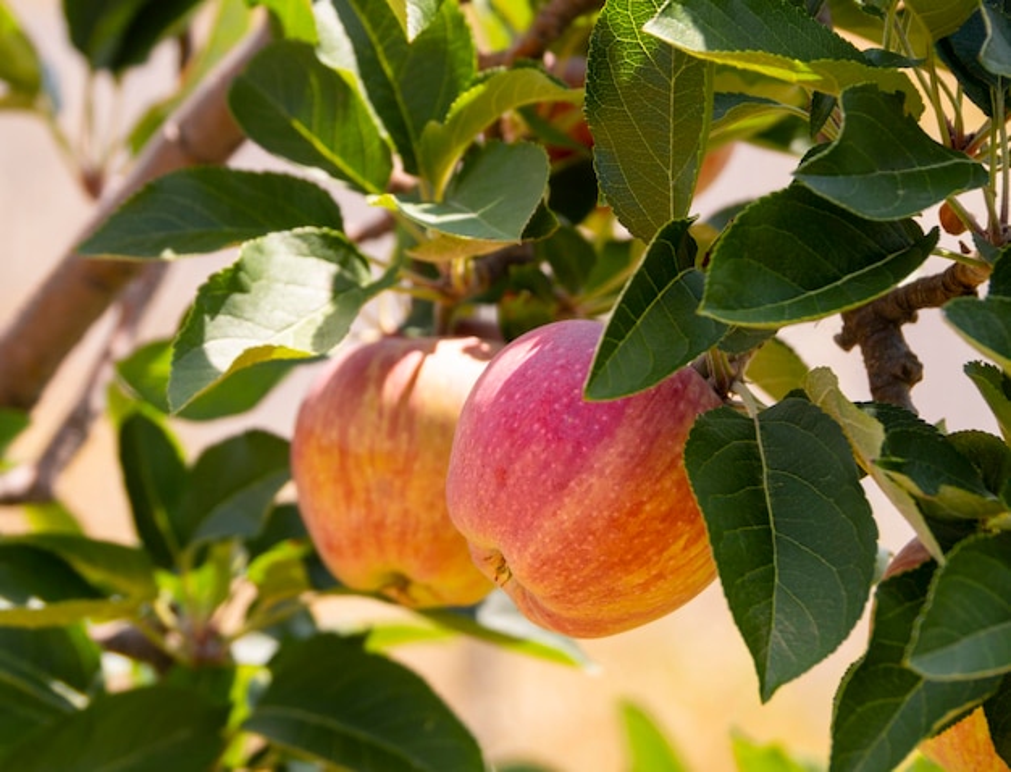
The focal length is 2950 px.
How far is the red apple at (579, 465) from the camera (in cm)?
69.8
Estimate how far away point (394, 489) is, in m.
0.799
